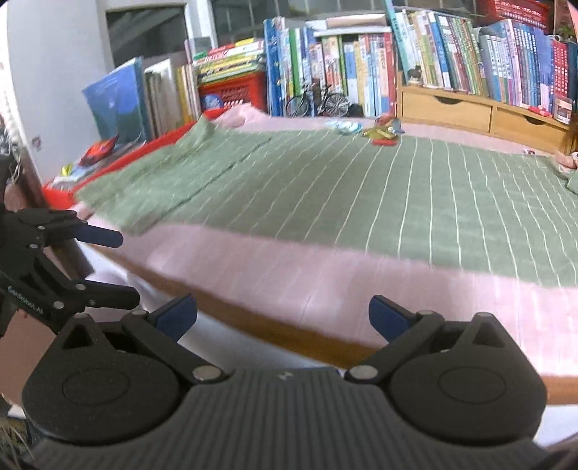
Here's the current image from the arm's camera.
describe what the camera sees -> A black gripper faces a table with a pink cover and a green striped cloth on it, with rows of books and a small bicycle model at the back and part of another black robotic device at the left.
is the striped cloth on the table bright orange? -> No, it's green.
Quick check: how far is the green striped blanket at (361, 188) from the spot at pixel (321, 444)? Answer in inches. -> 12.1 inches
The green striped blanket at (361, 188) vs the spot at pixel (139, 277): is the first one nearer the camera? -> nope
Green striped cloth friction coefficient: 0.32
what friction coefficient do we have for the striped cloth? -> 0.32
